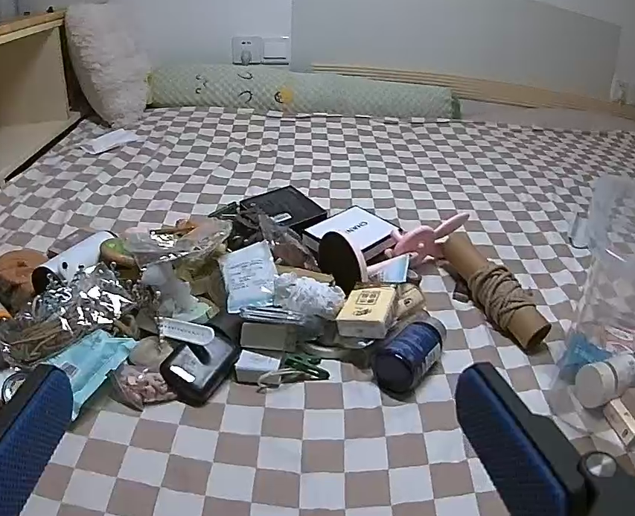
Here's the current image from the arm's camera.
Question: How far into the scene is the dark blue bottle @ (409, 350), counting from the camera? Report lengths in centimeters. No need to be exact.
Answer: 44

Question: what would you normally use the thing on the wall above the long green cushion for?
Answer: plugging in electrical devices

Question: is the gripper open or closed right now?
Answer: it's open

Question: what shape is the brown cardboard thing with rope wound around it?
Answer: it's a long cylinder, like a tube.

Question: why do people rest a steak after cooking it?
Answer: so it keeps its juices

